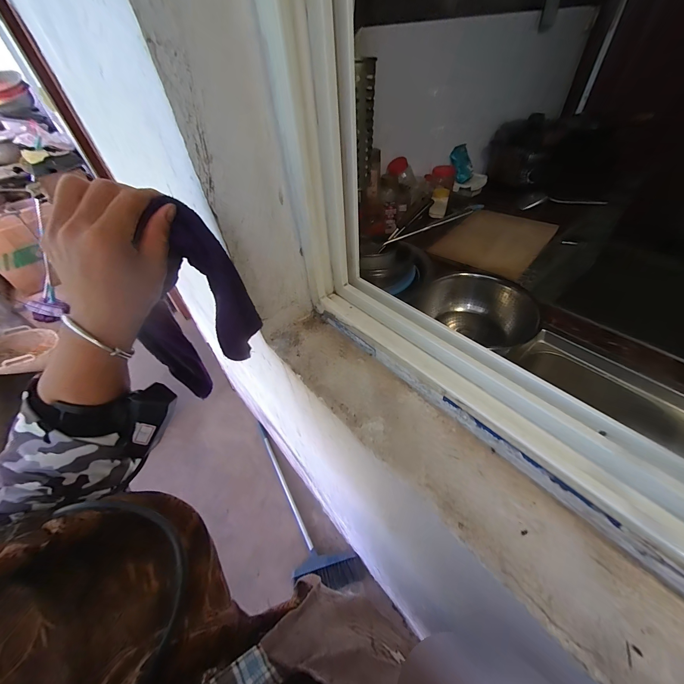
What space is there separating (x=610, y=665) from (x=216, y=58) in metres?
0.517

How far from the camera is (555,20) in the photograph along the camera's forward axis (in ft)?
3.987

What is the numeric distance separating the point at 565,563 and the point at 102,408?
0.394 metres

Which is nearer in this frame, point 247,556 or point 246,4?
point 246,4

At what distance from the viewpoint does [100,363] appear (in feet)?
0.789

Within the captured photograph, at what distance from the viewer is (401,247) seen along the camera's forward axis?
85.1 cm

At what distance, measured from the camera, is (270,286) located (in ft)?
1.294

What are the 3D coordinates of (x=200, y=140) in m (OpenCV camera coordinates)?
(-0.122, -0.175, 0.257)

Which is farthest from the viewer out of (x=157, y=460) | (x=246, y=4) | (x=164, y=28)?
(x=157, y=460)

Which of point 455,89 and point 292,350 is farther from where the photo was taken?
point 455,89

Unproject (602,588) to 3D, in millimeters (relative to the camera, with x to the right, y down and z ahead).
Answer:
(188, 178, 214)

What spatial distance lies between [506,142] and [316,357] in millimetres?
1497

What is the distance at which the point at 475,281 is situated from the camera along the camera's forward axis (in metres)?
0.775

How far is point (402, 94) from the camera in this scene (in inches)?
41.87

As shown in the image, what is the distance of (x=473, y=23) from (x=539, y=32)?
38.2 centimetres

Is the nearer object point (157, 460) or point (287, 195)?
point (287, 195)

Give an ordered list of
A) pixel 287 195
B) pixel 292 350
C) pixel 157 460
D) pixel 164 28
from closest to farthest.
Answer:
pixel 164 28
pixel 287 195
pixel 292 350
pixel 157 460

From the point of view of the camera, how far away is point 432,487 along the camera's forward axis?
273mm

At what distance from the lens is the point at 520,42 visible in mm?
1225

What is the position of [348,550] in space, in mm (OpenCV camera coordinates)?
(23, 767, 1094)

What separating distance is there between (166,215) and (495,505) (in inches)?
14.54

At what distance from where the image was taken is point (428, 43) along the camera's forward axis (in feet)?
3.318

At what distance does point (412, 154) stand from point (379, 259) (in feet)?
2.637
